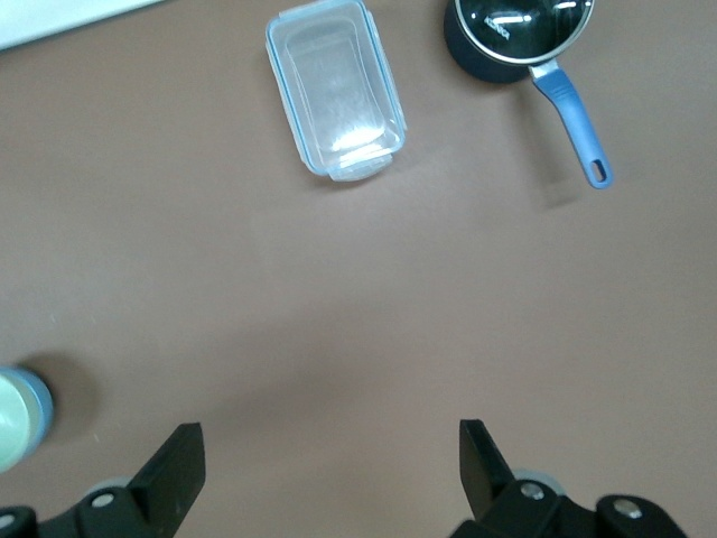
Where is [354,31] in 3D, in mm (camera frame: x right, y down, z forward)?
(-8, -305, 550)

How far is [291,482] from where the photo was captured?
65.0 centimetres

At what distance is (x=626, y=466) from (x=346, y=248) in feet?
1.778

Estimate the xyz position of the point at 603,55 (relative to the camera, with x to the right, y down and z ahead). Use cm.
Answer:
(34.1, -30.3, 60.4)

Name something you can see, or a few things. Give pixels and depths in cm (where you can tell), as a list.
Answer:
- table (332, 466): 64.9 cm
- green bowl (9, 420)
- blue bowl (43, 399): 59.1 cm

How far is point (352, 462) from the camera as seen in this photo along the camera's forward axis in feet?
2.128

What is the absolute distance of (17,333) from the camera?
625 mm

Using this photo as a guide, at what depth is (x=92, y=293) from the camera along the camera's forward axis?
0.622m

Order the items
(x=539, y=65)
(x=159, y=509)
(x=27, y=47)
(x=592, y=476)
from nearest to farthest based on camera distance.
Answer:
(x=159, y=509)
(x=539, y=65)
(x=27, y=47)
(x=592, y=476)

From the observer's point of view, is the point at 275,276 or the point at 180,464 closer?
the point at 180,464

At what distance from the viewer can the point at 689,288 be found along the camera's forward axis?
634mm

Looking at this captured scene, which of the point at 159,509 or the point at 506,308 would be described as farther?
the point at 506,308

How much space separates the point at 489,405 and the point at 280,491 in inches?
13.37

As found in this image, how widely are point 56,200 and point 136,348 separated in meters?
0.238

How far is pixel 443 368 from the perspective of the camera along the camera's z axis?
638 mm

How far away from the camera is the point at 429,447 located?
2.127 feet

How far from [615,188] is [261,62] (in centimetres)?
53.4

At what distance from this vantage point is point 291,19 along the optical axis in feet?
1.771
